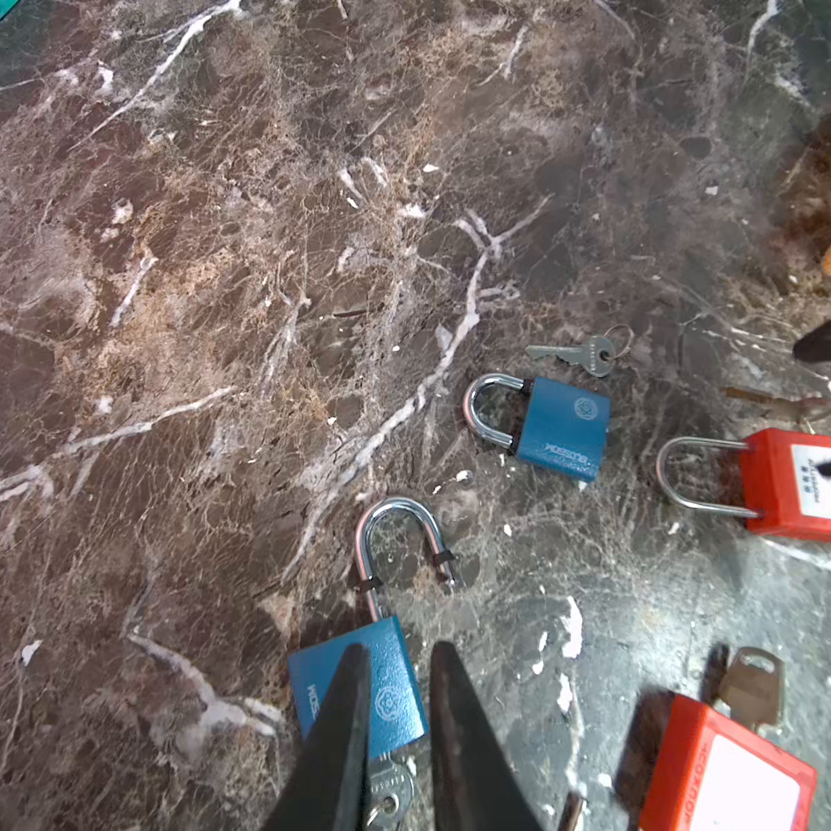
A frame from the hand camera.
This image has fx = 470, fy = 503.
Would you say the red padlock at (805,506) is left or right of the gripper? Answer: right
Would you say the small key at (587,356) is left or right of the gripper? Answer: right
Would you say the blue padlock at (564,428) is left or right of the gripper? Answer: right
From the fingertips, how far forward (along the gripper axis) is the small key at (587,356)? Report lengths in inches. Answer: 5.9 in
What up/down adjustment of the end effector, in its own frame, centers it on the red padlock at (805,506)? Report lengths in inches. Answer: down 1.1 in
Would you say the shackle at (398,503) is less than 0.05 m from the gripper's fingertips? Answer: no
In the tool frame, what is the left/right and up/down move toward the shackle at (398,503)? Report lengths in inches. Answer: right 0.1 in; down 1.6 in
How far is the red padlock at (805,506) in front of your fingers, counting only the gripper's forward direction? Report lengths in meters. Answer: 0.083 m
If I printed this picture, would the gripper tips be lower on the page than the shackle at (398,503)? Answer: yes
